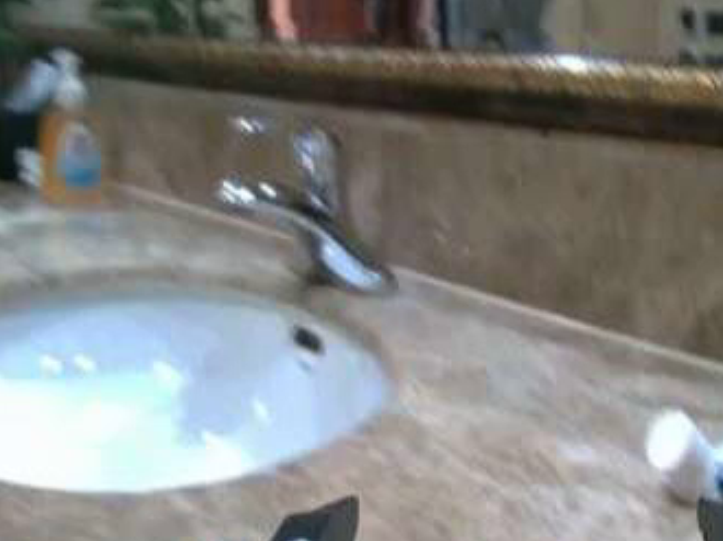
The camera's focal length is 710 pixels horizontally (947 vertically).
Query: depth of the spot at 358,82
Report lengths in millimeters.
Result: About 795 mm from the camera.
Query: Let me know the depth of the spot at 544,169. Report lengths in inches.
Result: Around 25.1 in.
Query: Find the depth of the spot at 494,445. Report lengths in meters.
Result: I'd estimate 0.440 m.
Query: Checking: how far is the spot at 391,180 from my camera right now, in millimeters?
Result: 781 mm or so.
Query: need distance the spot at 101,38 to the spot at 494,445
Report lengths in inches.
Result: Around 37.4 in, point to point.
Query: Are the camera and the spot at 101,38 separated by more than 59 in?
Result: no
